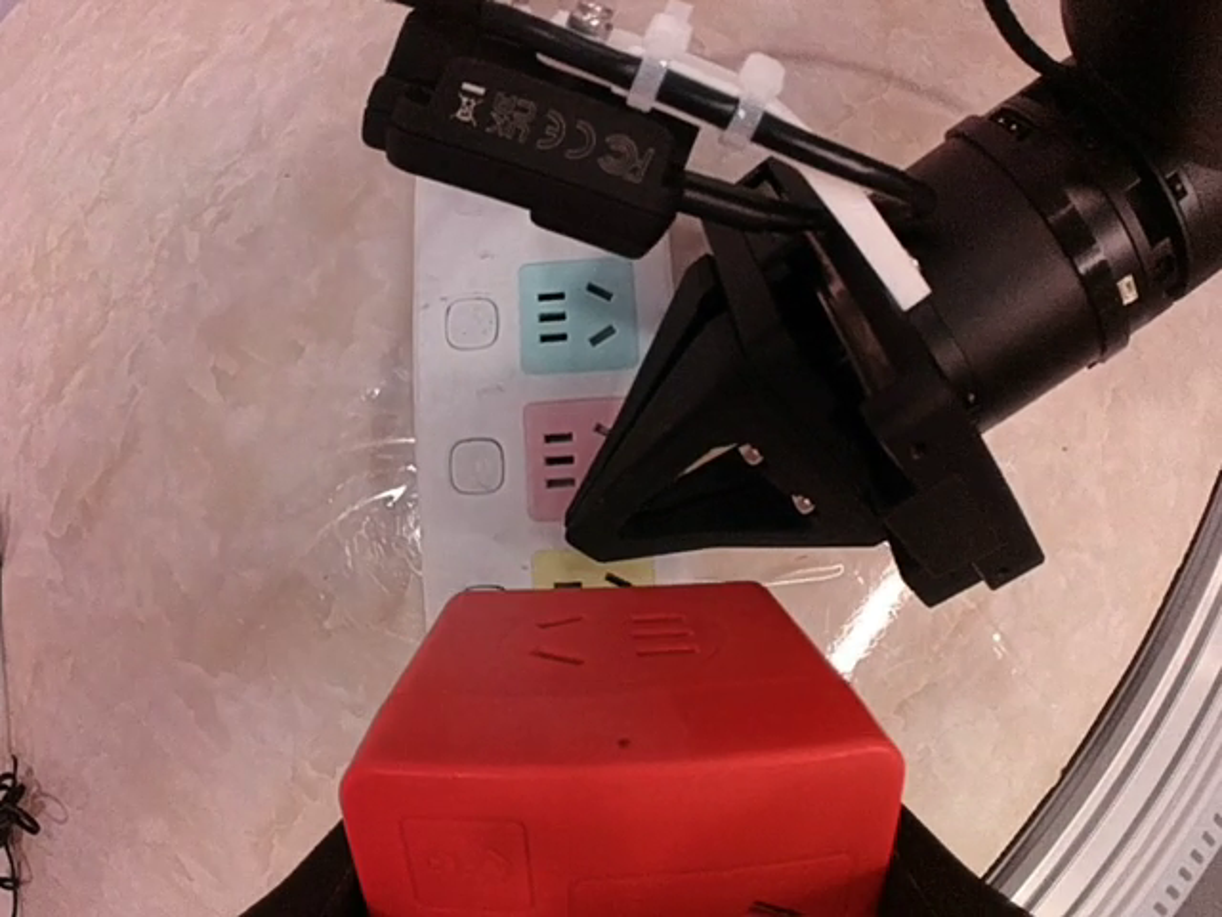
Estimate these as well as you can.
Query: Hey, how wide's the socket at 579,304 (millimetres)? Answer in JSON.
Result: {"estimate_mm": 33}
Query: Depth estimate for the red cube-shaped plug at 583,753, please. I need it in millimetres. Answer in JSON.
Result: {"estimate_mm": 59}
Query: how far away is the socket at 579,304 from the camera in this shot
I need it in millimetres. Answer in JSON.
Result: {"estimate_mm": 193}
